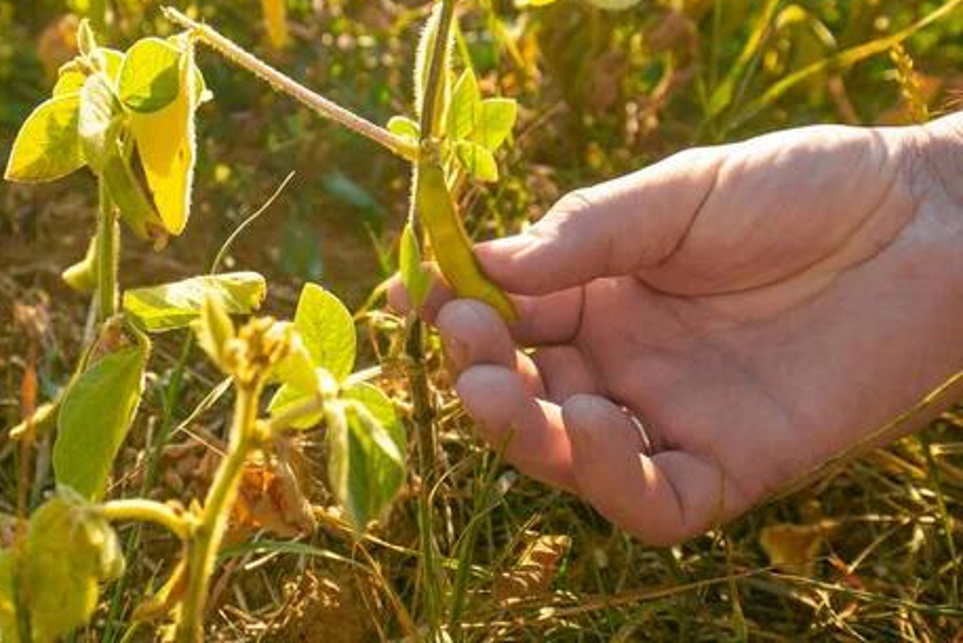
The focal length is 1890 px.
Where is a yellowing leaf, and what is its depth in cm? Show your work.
Position in the image: (171, 146)
Endpoints: (169, 230), (186, 49)
Span in the image = √((186 − 169)² + (230 − 49)²) = 182 px
Physical span ≈ 4.7 cm
Depth = focal length × physical span / span in the image = 1890 × 4.7 / 182 = 48.8 cm
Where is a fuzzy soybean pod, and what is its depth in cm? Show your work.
Position in the image: (456, 245)
Endpoints: (420, 171), (508, 323)
Span in the image = √((508 − 420)² + (323 − 171)²) = 176 px
Physical span ≈ 4.8 cm
Depth = focal length × physical span / span in the image = 1890 × 4.8 / 176 = 51.5 cm
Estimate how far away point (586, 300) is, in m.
0.602
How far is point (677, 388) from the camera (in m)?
0.575
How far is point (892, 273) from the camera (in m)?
0.573
